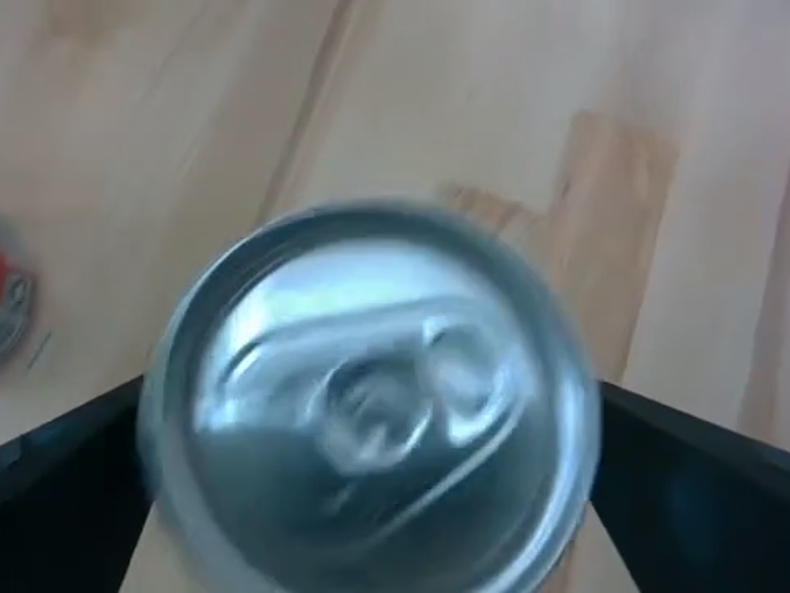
Q1. Is 1 cm more than the distance from the fingertips to the can at (371, 406)?
A) Yes
B) No
A1. B)

